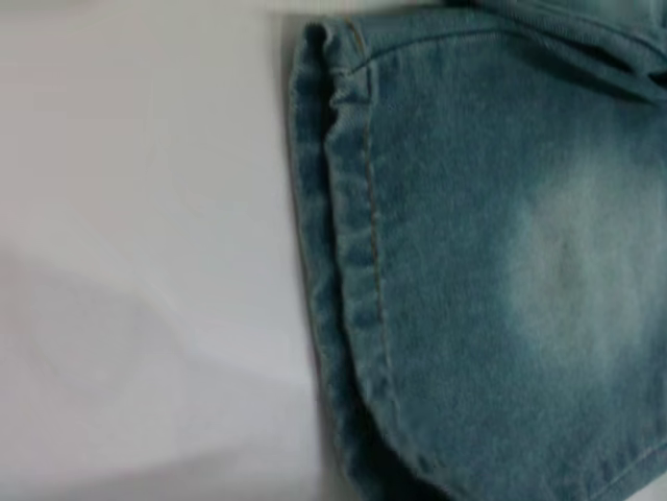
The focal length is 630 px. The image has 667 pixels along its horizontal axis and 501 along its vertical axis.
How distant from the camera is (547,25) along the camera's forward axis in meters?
0.22

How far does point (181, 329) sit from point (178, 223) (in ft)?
0.08

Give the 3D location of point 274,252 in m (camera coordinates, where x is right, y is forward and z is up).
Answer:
(-0.014, 0.166, 0.000)

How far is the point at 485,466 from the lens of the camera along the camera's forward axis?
21.7 centimetres

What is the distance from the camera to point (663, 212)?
0.33 metres

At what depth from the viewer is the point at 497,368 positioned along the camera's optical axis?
0.23m

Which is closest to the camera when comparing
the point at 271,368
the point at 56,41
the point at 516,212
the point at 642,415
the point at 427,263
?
the point at 56,41

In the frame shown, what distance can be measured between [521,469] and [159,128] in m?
0.17

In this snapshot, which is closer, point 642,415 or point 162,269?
point 162,269

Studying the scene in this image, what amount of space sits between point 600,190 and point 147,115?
0.711ft

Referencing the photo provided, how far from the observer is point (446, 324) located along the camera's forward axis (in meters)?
0.21

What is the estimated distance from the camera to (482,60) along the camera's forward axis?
225 mm

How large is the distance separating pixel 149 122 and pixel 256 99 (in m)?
0.03

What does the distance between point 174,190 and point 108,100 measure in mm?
24

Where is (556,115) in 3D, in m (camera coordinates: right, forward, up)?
(0.093, 0.261, 0.056)

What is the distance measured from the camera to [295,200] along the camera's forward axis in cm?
17.1

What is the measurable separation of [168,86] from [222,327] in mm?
58

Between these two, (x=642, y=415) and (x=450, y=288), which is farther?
(x=642, y=415)

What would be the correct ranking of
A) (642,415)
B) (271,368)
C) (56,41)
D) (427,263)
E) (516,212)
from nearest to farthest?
(56,41) < (271,368) < (427,263) < (516,212) < (642,415)

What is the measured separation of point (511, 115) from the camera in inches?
9.36

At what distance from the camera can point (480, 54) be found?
223mm

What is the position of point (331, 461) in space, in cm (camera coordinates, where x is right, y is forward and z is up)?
(0.1, 17.8, -5.8)
